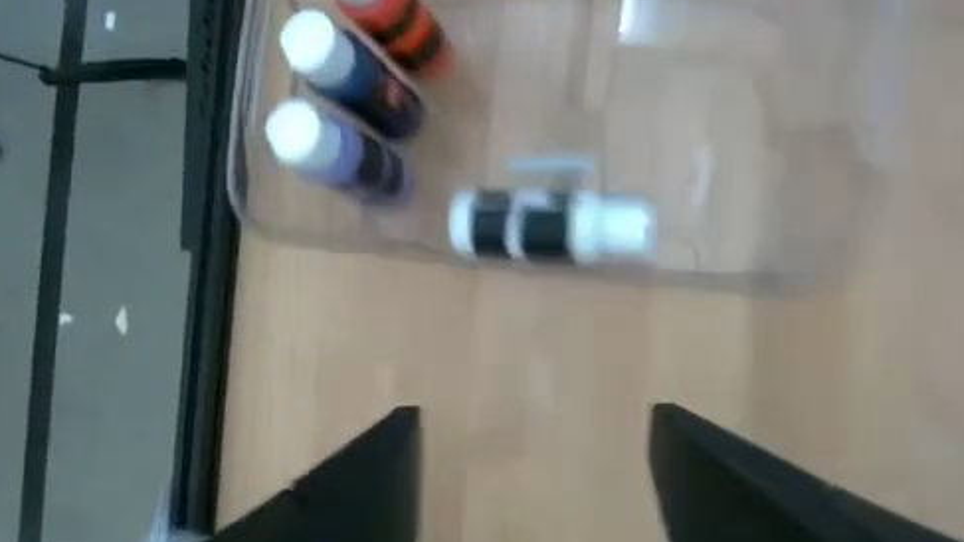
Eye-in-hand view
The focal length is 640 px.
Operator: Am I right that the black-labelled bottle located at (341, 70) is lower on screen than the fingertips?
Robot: no
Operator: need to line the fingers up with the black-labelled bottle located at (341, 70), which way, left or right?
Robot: left
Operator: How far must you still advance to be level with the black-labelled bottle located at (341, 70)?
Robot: roughly 8.1 in
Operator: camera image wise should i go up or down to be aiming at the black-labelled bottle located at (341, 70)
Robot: up
